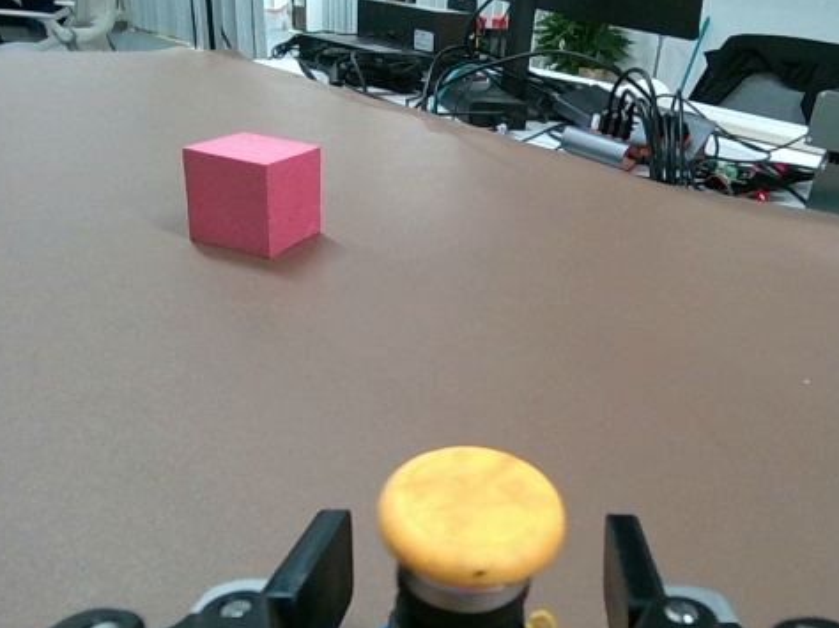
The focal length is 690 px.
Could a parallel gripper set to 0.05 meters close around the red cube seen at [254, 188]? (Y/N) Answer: N
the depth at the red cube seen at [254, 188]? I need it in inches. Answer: 15.8 inches
